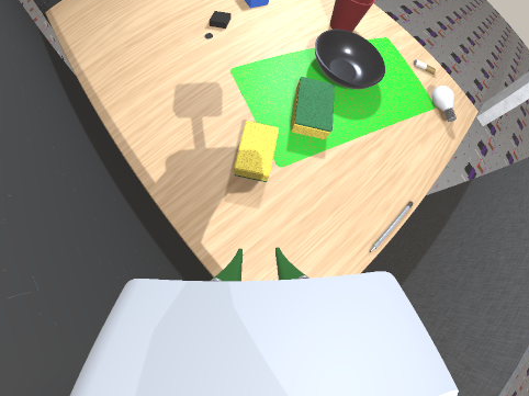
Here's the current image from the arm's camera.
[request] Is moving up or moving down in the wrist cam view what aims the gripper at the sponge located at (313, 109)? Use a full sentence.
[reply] To be aimed dead at the sponge located at (313, 109), I should move in my camera view up.
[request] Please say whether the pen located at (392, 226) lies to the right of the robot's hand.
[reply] yes
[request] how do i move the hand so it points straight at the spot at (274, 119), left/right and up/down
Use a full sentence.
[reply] Depth aside, aligning with the spot at (274, 119) needs a move of 35 mm right and 35 mm up.
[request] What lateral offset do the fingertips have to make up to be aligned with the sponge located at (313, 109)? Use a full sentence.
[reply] The side-to-side move that centers the gripper on the sponge located at (313, 109) is 100 mm right.
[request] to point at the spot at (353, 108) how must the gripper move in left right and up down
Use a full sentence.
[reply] Depth aside, aligning with the spot at (353, 108) needs a move of 198 mm right and 61 mm up.
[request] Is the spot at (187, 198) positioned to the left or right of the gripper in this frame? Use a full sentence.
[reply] Horizontally, the spot at (187, 198) is offset from the gripper to the left.
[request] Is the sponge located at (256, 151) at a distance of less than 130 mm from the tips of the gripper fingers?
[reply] no
